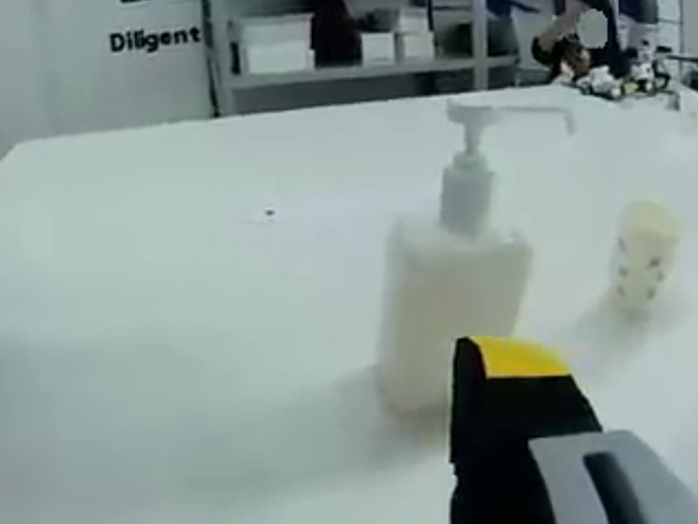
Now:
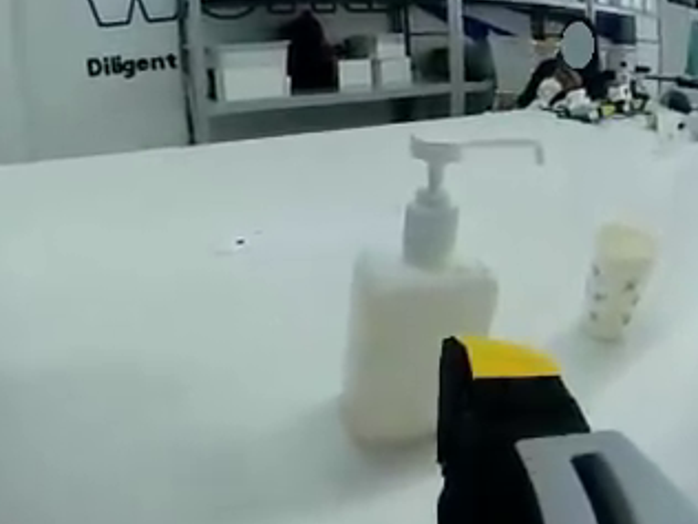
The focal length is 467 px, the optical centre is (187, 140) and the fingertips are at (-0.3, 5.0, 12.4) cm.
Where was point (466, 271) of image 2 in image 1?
[501, 238]
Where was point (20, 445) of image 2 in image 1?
[39, 422]
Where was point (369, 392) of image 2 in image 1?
[405, 361]
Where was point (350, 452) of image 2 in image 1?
[383, 422]
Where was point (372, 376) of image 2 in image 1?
[407, 345]
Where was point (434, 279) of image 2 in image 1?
[469, 246]
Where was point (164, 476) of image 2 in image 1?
[190, 450]
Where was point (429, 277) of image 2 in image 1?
[465, 243]
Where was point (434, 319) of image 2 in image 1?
[468, 287]
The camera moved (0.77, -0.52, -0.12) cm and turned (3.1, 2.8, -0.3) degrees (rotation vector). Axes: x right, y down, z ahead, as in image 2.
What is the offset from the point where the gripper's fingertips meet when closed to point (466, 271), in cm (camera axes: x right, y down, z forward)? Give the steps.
Match in image 1: (501, 238)
Lens distortion: too large to triangulate
Estimated depth ≈ 21.2 cm
Right of the camera ≈ 15.0 cm
Down from the camera ≈ 7.1 cm
From the fingertips = (right, down, depth) − fingertips = (15.0, 7.1, 21.2) − (-0.3, 5.0, 12.4) = (15.3, 2.1, 8.8) cm
Would closing now pinch that exact spot? no
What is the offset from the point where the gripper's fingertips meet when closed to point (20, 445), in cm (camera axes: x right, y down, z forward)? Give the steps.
Match in image 1: (39, 422)
Lens distortion: too large to triangulate
Estimated depth ≈ 25.2 cm
Right of the camera ≈ -11.2 cm
Down from the camera ≈ 20.6 cm
From the fingertips = (right, down, depth) − fingertips = (-11.2, 20.6, 25.2) − (-0.3, 5.0, 12.4) = (-10.9, 15.6, 12.8) cm
Would closing now pinch that exact spot? no
